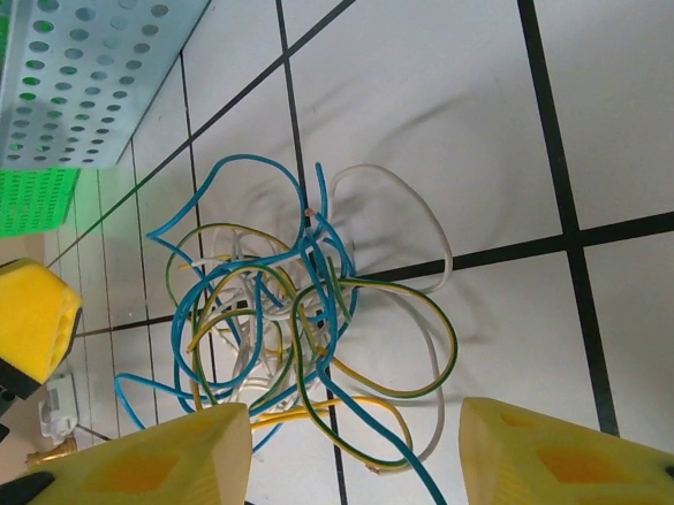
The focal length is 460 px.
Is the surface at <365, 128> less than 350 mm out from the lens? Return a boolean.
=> True
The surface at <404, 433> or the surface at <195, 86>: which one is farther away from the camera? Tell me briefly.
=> My answer is the surface at <195, 86>.
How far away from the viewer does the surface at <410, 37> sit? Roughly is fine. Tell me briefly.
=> 142 mm, roughly.
